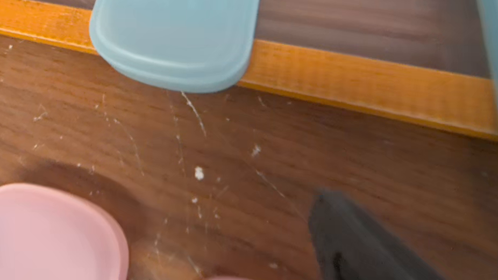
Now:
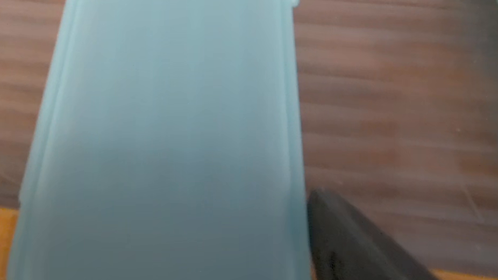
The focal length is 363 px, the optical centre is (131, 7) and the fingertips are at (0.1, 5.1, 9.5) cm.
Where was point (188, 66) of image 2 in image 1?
out of view
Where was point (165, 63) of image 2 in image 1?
out of view
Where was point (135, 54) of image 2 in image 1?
out of view
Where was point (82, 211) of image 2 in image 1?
out of view
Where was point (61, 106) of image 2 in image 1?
out of view
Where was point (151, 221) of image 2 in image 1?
[167, 5]
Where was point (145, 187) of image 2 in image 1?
out of view
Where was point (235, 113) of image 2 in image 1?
out of view
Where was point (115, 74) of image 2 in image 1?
out of view
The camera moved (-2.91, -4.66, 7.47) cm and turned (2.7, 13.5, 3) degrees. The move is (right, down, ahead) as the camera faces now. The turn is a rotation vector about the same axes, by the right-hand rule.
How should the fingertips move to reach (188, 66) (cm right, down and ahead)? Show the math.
Match in image 1: out of view, so can't triangulate
Estimated depth ≈ 11.1 cm
Right of the camera = (x - centre x) × depth / focal length = (188 - 131) × 11.1 / 363 = 1.7 cm
Down from the camera = (y - centre y) × depth / focal length = (66 - 7) × 11.1 / 363 = 1.8 cm
From the fingertips = (right, down, depth) - fingertips = (1.7, 1.8, 11.1) - (0.1, 5.1, 9.5) = (1.6, -3.3, 1.6) cm
Would closing now pinch that exact spot? no
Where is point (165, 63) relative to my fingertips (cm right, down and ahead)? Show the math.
Match in image 1: out of view, so can't triangulate
Estimated depth ≈ 11.2 cm
Right of the camera = (x - centre x) × depth / focal length = (165 - 131) × 11.2 / 363 = 1.0 cm
Down from the camera = (y - centre y) × depth / focal length = (63 - 7) × 11.2 / 363 = 1.7 cm
From the fingertips = (right, down, depth) - fingertips = (1.0, 1.7, 11.2) - (0.1, 5.1, 9.5) = (0.9, -3.4, 1.7) cm
Would closing now pinch that exact spot? no
